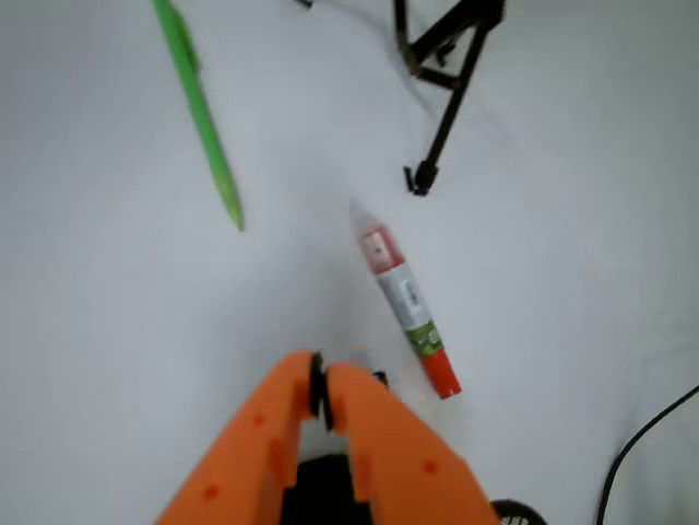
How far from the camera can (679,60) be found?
0.989ft

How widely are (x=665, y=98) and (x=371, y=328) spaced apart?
0.334m

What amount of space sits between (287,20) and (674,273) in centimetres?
48.7

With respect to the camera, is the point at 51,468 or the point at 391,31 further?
the point at 391,31

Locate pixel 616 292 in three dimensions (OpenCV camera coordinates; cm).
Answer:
(33.1, 3.1, 48.6)

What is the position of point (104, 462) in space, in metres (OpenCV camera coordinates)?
(-0.095, 0.071, 0.137)

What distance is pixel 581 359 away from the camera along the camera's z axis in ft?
1.365

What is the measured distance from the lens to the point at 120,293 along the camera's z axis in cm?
15.2

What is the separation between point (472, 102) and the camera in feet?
1.258

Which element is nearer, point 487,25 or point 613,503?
point 487,25

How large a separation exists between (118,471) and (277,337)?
0.082 metres

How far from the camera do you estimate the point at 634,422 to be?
48.1 cm

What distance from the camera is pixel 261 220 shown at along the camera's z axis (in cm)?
20.1

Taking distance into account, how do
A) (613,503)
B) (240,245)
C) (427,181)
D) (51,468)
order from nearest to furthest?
(51,468) → (240,245) → (427,181) → (613,503)

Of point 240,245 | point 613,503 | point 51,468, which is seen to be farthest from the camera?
point 613,503

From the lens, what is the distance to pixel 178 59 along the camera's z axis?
18.8cm

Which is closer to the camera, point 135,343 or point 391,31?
point 135,343

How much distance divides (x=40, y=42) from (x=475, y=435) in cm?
33.4

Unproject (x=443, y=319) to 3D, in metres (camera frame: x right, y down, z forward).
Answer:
(0.062, 0.038, 0.280)

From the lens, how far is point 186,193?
178 millimetres

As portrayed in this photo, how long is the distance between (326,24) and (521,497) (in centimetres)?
39.6

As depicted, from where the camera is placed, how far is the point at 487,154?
14.85 inches

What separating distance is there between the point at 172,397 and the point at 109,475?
33 mm
